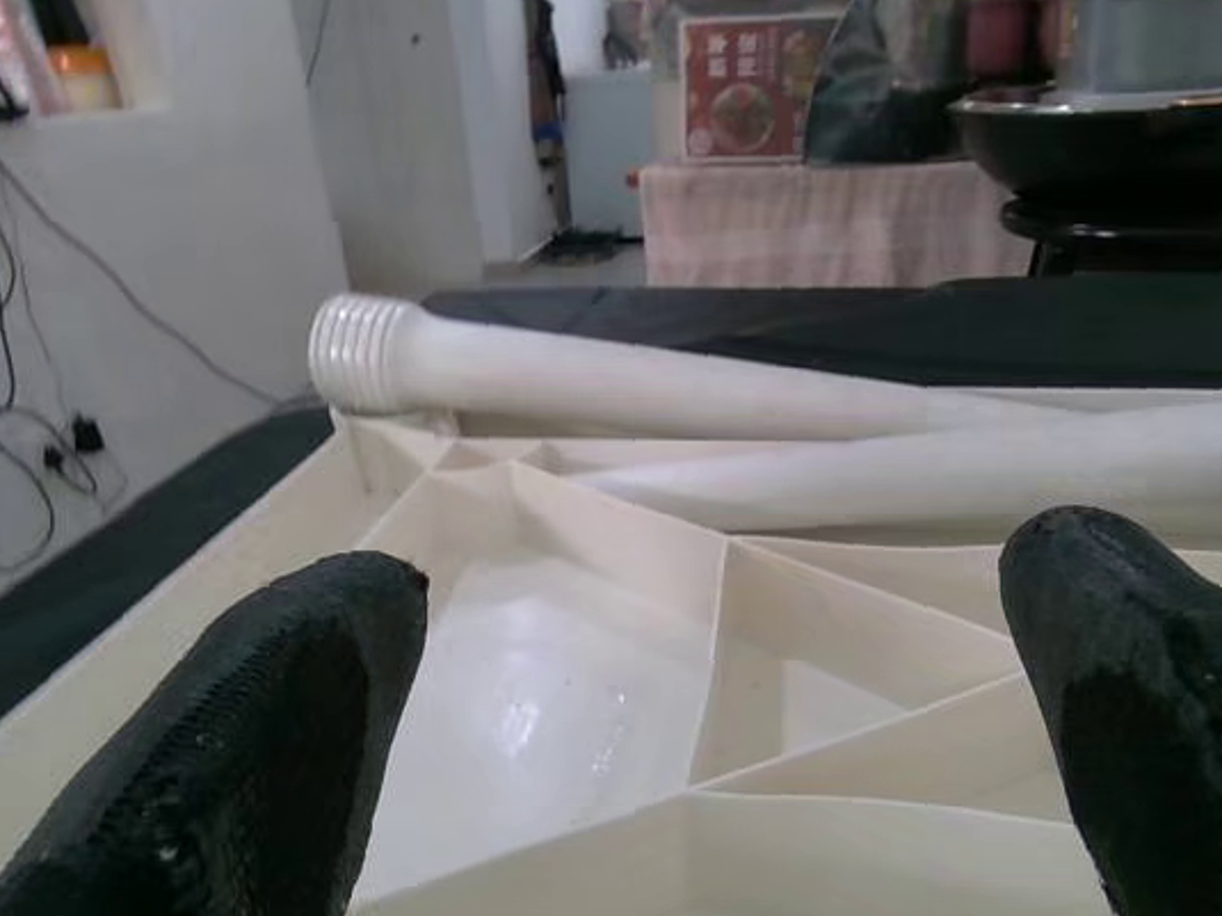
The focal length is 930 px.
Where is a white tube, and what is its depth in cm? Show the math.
Pixel: (384, 357)
Opposite edges: (312, 350), (1014, 420)
Apparent size = √((1014 − 312)² + (420 − 350)²) = 705 px
Actual size ≈ 22.6 cm
Distance = focal length × actual size ÷ apparent size = 930 × 22.6 ÷ 705 = 29.8 cm
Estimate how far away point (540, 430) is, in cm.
31.0
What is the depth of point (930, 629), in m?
0.203
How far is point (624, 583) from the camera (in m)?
0.255
